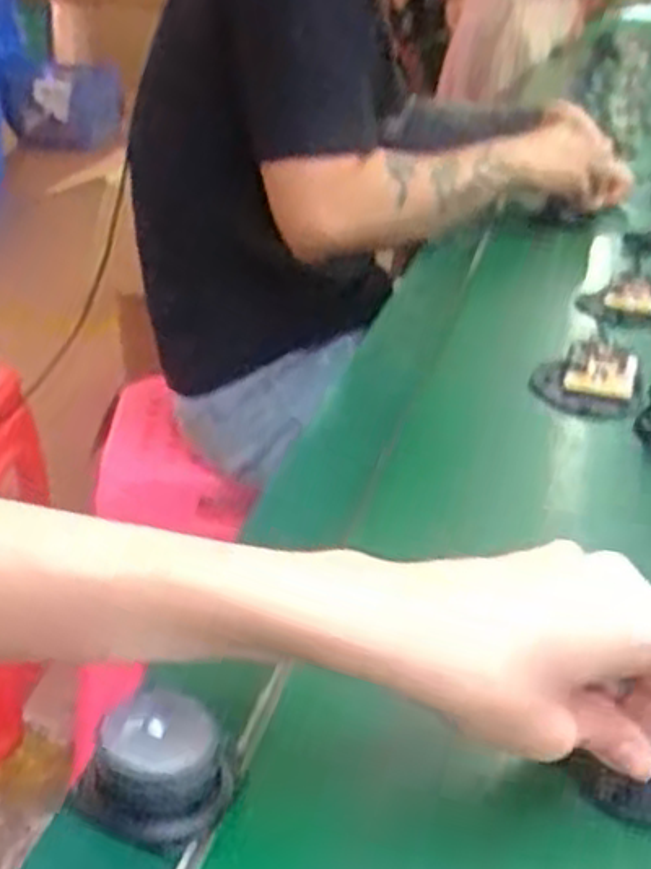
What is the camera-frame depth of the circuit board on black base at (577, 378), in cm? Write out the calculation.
Opposite edges: (528, 382), (641, 382)
Real size across the line of sight: about 8.0 cm
Size in the image = 641 - 528 = 113 px
Focal length: about 1080 px
Depth = focal length * real size / size in the image = 1080 * 8.0 / 113 = 76.5 cm
